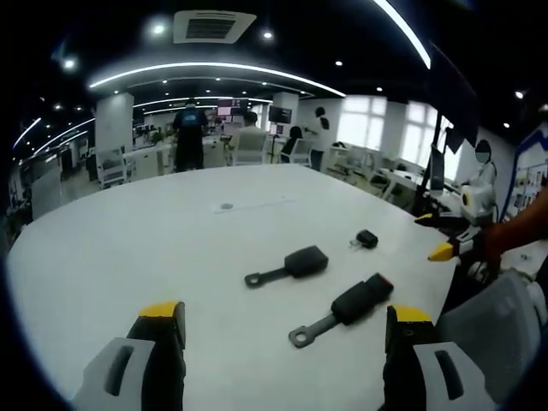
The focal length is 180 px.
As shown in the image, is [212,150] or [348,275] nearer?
[348,275]

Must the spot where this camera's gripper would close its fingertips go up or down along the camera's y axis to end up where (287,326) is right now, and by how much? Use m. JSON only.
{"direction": "down", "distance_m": 0.093}

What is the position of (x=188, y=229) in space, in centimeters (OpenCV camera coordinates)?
(-23.6, 2.4, 41.3)

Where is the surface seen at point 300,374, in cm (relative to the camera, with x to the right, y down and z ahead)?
(2.3, 18.8, 16.1)

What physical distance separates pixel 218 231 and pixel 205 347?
28.5 cm

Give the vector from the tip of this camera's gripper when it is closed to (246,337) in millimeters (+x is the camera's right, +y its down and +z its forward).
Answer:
(-52, 100, 89)

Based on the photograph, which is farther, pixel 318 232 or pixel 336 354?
pixel 318 232

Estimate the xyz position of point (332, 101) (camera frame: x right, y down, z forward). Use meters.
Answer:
(1.531, -3.635, 4.517)

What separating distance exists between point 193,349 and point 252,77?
5.405m

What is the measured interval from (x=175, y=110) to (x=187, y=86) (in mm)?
843

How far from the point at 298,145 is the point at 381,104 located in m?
2.746

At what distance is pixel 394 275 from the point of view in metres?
0.330

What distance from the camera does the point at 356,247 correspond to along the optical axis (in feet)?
1.375

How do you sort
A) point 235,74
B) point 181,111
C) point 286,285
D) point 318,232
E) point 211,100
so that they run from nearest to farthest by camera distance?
point 286,285 → point 318,232 → point 181,111 → point 235,74 → point 211,100

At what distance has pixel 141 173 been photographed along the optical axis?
2198 mm

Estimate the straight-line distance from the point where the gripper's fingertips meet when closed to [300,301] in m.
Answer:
0.172

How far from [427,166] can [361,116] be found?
423.4 centimetres

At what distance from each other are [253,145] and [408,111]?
366.3cm

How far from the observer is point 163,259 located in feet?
1.009

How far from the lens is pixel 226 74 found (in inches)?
132.86

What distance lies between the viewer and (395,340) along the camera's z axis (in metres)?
0.063

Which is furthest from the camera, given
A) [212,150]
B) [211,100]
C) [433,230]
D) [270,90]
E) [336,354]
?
[270,90]

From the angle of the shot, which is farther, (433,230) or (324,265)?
(433,230)

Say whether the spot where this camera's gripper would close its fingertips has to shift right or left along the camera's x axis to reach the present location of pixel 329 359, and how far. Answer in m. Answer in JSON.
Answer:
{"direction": "right", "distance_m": 0.058}

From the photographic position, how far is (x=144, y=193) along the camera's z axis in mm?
603

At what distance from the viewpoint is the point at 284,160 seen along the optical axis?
121.22 inches

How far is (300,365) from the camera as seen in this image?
174mm
